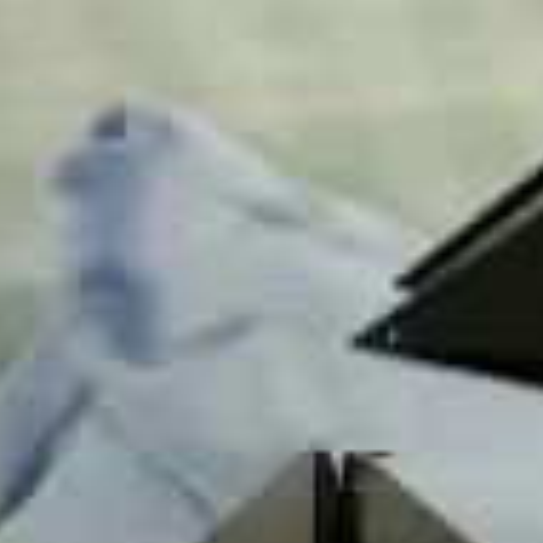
Pixel <180, 391> appears at a camera distance of 54 centimeters.
The distance between the lens and pixel <351, 134> is 61 centimeters.
The Euclidean distance from pixel <460, 442> to pixel <351, 134> measures 14 centimeters.
The nearer to the camera, of pixel <111, 60> and pixel <448, 334>, is pixel <448, 334>.
The estimated depth of pixel <60, 482> from the camera is 51 centimeters.
The image puts pixel <271, 231> at a depth of 58 centimeters.
Measured from the camera, pixel <460, 442> is 58 centimeters away.
